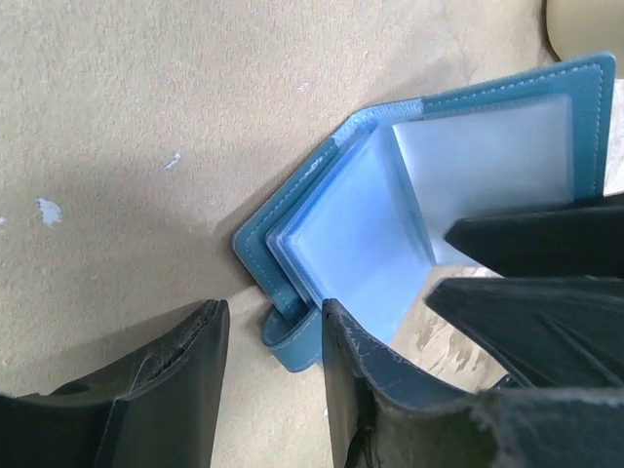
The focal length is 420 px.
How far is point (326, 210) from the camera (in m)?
0.152
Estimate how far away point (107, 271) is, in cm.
12.5
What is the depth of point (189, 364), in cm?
8.9
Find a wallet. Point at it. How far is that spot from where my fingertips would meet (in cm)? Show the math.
Where the fingertips would meet: at (273, 309), depth ~ 14.8 cm
Wallet: at (488, 148), depth ~ 16.0 cm
Ahead = object depth - fingertip depth = 16.0 - 14.8 = 1.2 cm
Right of the fingertips ~ 8.2 cm
Down from the fingertips ~ -5.9 cm
Straight-line distance = sqrt(ahead**2 + right**2 + down**2) = sqrt(1.2**2 + 8.2**2 + (-5.9)**2) = 10.2 cm
